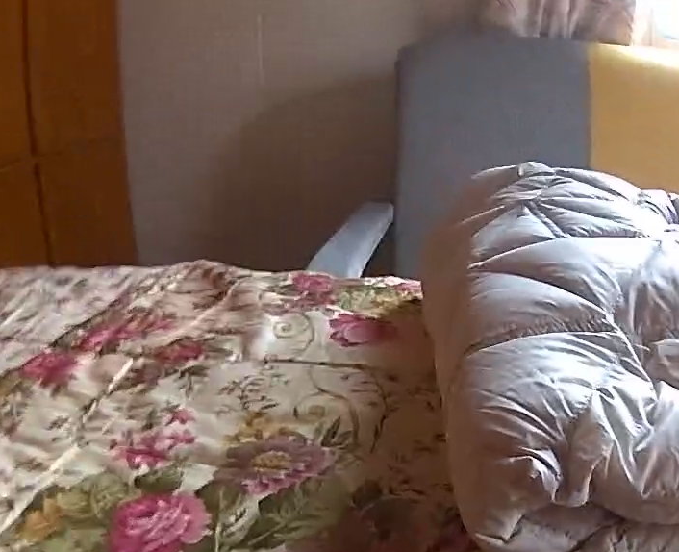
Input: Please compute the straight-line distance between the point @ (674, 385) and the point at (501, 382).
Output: Somewhere around 0.072 metres.
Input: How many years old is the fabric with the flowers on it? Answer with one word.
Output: Unknown
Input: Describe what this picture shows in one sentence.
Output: A puffy, pale grey quilted item rests beside a floral-patterned cover, with a grey and yellow upholstered seat back, a wall and an orange-brown wooden panel behind them.
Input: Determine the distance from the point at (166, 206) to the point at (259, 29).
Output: About 0.550 metres.
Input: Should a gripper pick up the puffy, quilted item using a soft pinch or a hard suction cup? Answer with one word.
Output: Pinch
